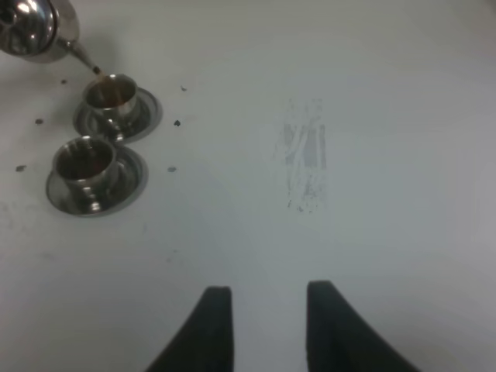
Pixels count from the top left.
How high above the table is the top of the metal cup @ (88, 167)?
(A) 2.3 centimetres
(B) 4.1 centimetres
(B)
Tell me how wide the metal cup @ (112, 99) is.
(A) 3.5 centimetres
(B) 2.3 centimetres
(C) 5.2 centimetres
(C)
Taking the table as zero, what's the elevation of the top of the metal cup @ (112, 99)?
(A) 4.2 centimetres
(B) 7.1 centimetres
(A)
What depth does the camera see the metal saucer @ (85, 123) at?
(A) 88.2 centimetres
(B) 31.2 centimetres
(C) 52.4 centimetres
(C)
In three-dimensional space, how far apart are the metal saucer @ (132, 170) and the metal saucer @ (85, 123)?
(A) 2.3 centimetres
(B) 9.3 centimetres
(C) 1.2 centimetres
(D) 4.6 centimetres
(B)
